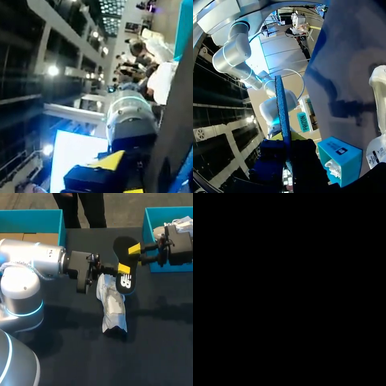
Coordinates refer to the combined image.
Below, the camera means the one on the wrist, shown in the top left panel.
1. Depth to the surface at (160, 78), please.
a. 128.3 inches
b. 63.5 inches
b
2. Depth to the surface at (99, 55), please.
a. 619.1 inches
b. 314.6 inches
b
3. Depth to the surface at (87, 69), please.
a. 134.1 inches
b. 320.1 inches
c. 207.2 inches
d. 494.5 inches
b
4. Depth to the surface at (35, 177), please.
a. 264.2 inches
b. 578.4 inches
a
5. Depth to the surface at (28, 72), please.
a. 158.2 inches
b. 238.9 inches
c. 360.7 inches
b
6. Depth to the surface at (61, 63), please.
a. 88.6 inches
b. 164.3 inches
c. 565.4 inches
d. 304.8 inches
d
